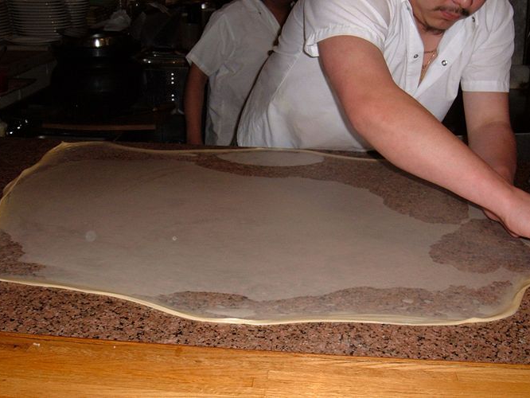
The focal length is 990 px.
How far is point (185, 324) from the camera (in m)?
1.79
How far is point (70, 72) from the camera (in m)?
3.21
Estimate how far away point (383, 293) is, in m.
1.85
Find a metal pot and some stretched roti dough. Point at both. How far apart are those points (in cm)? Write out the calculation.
Metal pot: pixel (96, 74), depth ≈ 323.2 cm
Stretched roti dough: pixel (255, 238), depth ≈ 199.6 cm
Gap across the image ≈ 71.5 cm
Depth gap = 323.2 - 199.6 = 123.6 cm
Total distance = sqrt(gap across the image^2 + depth gap^2) = sqrt(71.5^2 + 123.6^2) = 142.8 cm
